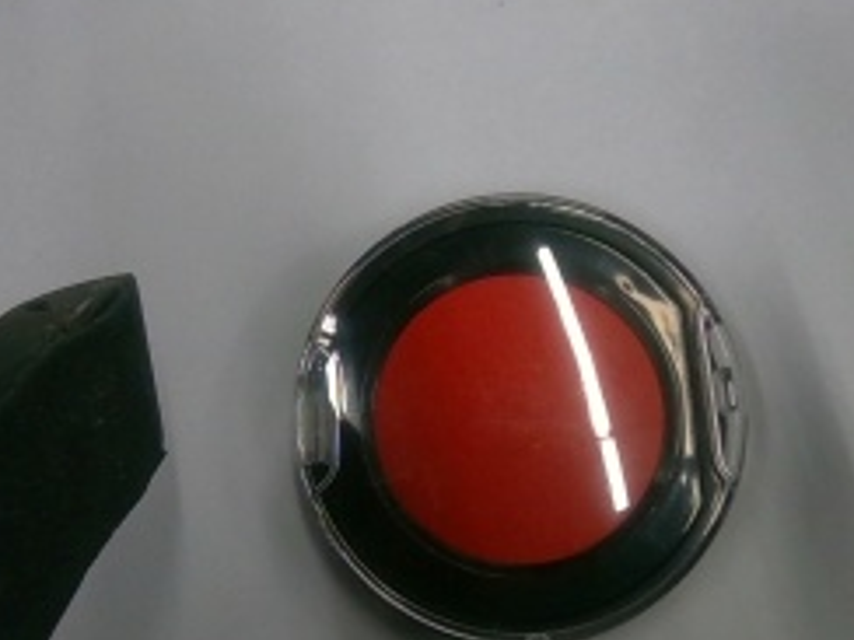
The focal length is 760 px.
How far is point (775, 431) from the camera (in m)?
0.109
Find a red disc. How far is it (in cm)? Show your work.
Position in the image: (519, 403)
Endpoints: (376, 419), (663, 419)
Apparent size = 663 − 376 = 287 px
True size ≈ 3.9 cm
Distance from the camera = focal length × true size ÷ apparent size = 760 × 3.9 ÷ 287 = 10.3 cm
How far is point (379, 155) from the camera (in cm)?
12.3
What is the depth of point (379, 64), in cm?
12.7
